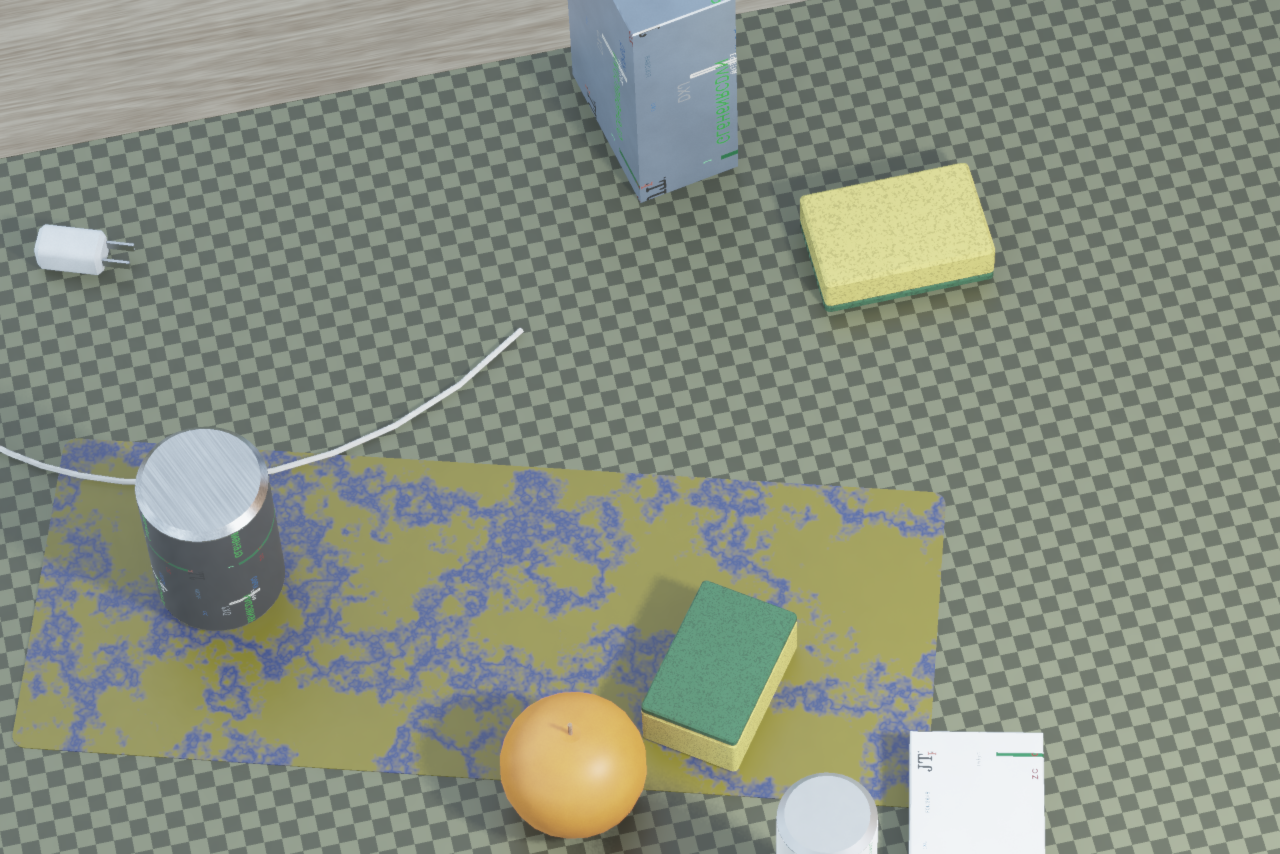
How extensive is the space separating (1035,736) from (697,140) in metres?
0.434

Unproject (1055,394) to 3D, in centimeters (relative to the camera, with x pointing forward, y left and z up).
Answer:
(280.2, -24.2, 1.9)

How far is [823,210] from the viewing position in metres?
2.838

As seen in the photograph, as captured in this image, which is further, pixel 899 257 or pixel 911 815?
pixel 899 257

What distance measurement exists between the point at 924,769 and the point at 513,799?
227 mm

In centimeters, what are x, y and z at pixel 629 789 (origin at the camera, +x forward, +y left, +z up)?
(261.9, 0.6, -19.7)

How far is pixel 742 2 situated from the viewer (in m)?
4.010

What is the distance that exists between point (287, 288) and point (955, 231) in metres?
0.397

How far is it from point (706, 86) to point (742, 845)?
45.6cm

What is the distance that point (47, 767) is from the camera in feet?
8.836

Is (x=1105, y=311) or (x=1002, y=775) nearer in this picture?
(x=1002, y=775)

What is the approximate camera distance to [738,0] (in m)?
4.011

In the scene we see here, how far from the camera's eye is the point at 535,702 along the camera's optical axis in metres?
2.646

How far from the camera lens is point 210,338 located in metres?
2.839

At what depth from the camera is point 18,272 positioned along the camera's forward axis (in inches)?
112.86

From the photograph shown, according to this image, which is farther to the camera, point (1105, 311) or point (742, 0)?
point (742, 0)

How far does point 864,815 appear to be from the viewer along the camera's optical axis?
98.98 inches
